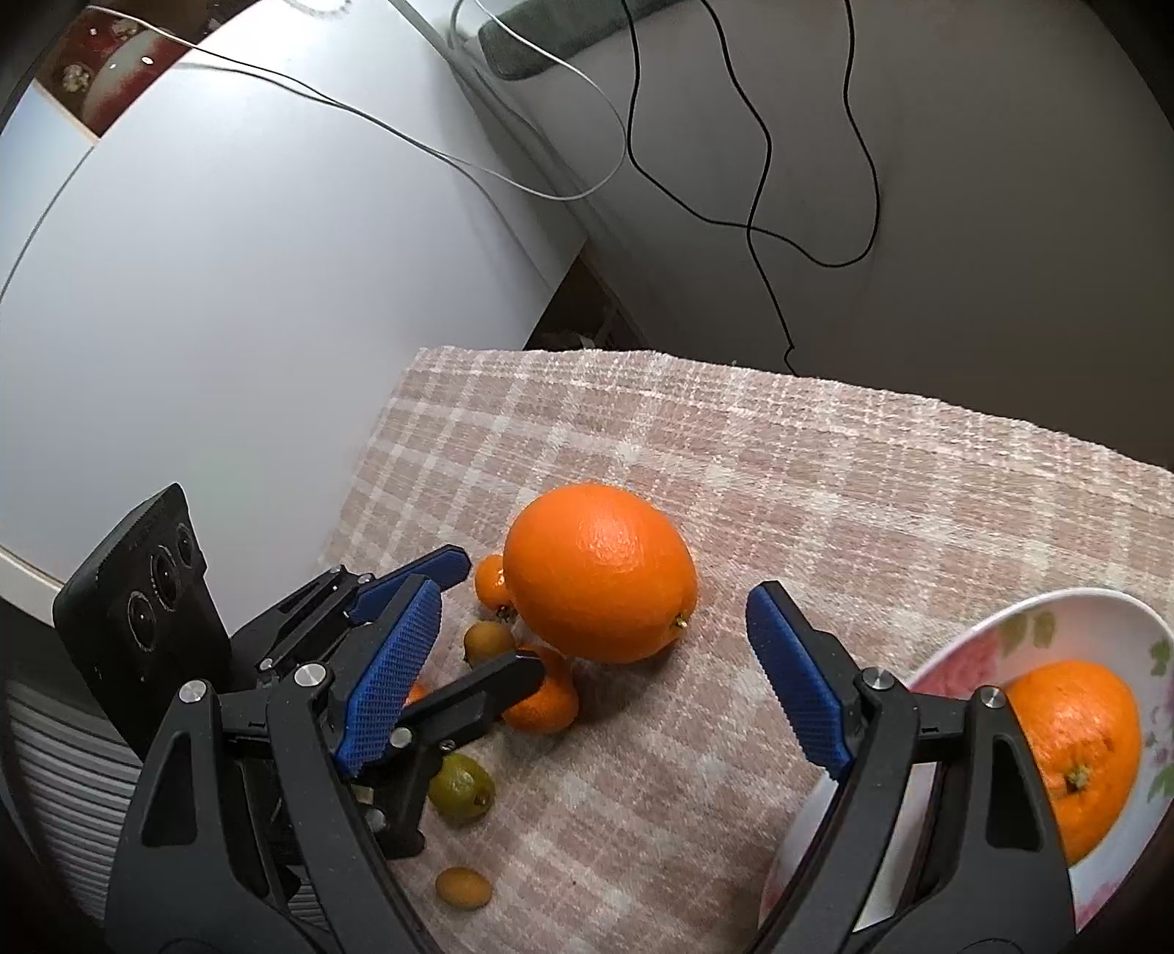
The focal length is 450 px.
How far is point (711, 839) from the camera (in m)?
0.126
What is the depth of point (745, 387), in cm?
20.8
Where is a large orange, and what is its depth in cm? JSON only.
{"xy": [601, 577], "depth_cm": 14.1}
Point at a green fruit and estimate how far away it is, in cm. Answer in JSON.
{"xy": [462, 789], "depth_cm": 16.4}
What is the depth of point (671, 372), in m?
0.233
